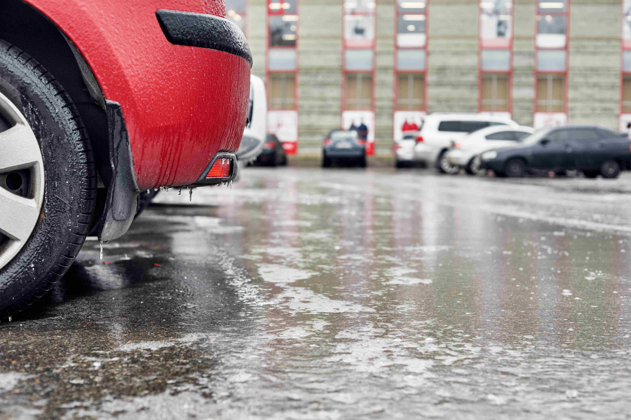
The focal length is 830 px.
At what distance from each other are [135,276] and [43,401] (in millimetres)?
2560

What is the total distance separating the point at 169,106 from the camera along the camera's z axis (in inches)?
139

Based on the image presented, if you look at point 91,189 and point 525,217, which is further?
point 525,217

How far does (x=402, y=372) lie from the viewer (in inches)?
115

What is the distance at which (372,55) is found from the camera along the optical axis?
121 feet

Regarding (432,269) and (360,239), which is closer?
(432,269)

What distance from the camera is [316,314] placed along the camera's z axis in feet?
13.0

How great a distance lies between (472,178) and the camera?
876 inches

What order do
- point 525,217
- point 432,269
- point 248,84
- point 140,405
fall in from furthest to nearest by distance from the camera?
point 525,217 > point 432,269 > point 248,84 > point 140,405

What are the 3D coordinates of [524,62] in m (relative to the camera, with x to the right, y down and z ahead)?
(9.18, -6.49, 36.59)

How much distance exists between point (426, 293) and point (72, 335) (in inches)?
78.1

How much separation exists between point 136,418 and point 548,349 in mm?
1691

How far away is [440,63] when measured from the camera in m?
36.8

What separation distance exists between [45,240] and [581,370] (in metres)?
2.19

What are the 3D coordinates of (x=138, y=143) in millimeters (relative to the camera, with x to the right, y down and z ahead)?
(-745, -282, 3492)

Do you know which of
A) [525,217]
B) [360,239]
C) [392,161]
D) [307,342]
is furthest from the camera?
[392,161]

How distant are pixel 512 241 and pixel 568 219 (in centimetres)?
251

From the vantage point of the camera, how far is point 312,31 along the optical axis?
37094 mm

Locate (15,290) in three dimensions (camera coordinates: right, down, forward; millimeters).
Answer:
(-1257, 336, 3484)

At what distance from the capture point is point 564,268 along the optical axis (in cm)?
561

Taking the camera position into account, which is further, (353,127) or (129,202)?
(353,127)

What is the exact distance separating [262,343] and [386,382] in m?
0.70

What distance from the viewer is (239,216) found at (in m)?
9.48
